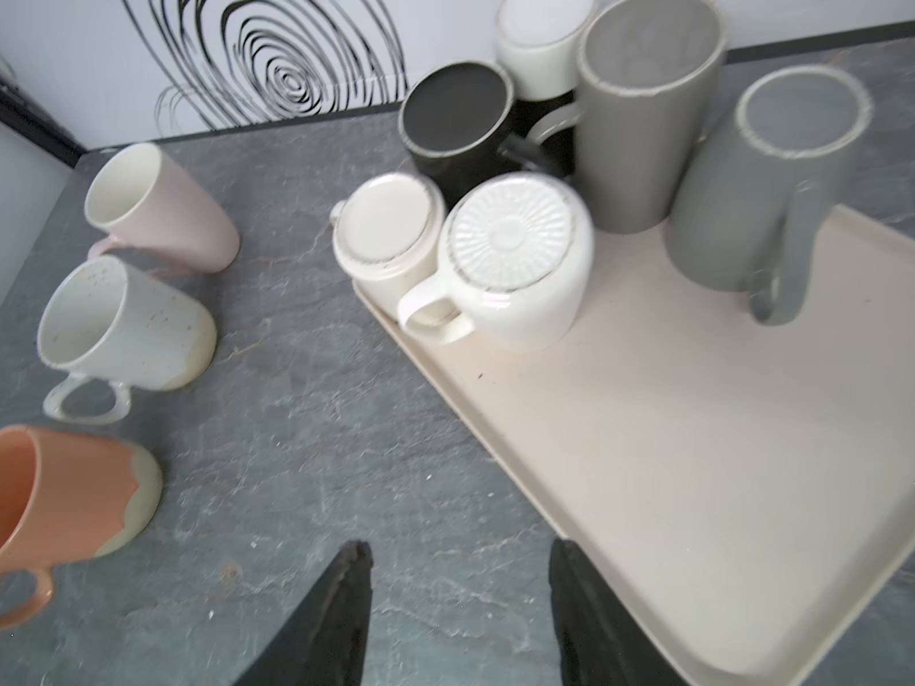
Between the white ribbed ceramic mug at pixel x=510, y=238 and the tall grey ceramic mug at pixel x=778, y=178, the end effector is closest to the white ribbed ceramic mug.
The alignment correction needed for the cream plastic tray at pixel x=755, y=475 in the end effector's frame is 176mm right and 79mm down.
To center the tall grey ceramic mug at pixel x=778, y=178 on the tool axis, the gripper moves 156mm right and 70mm up.
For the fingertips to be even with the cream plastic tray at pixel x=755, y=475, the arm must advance 103mm.
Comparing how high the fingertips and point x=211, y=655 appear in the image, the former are higher.
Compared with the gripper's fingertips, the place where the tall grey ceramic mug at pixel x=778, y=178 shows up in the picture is higher.
